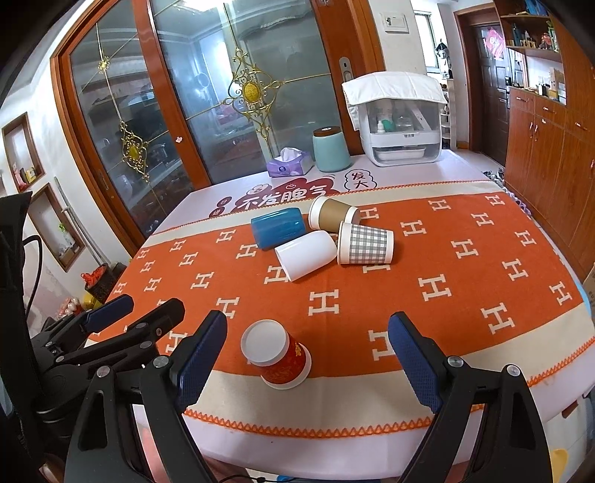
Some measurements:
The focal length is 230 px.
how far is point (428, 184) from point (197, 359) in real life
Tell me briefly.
Around 0.624 metres.
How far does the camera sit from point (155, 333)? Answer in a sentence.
It's about 0.114 metres away.
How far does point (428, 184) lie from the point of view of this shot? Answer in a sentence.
It's about 0.526 metres away.
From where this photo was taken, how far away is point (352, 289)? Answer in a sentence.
That's 0.350 metres.
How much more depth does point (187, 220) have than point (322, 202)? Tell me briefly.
0.271 metres, approximately.
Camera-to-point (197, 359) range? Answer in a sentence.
It's 0.080 metres away.
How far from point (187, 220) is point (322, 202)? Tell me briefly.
About 0.522 metres.
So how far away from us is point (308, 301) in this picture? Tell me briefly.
Looks like 0.353 metres.
